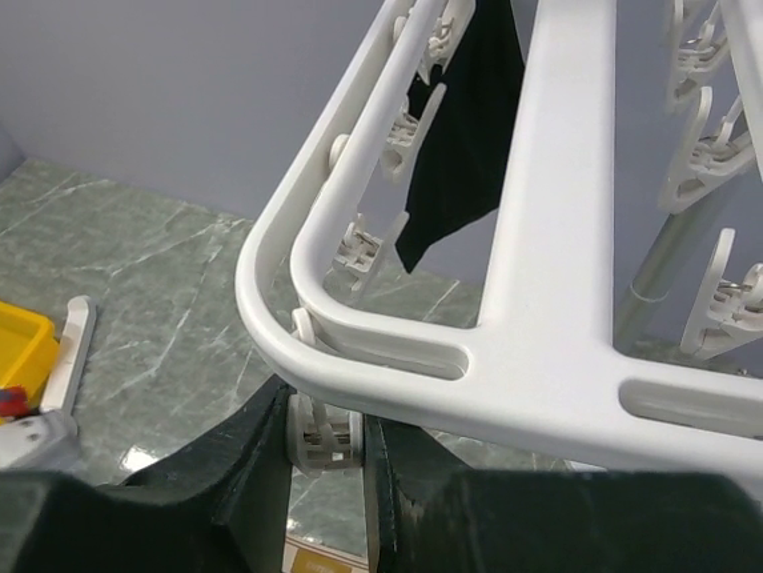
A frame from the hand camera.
From the small white plastic clip @ (324, 433), which vertical direction in the image leads to the small black garment @ (462, 156)? Pick up or down.
A: up B: down
A
Can you tell me which way the gripper should slide sideways to line up with the small black garment @ (462, 156)?
A: left B: right
B
Taking the small white plastic clip @ (324, 433) as the fixed target, in which direction, right or left, must the small black garment @ (462, 156) travel within the frame?
A: left B: right
A
Suppose the small black garment @ (462, 156) doesn't move. Would the small white plastic clip @ (324, 433) have to travel farther from the camera or closer to the camera to reach it?
A: farther B: closer
A
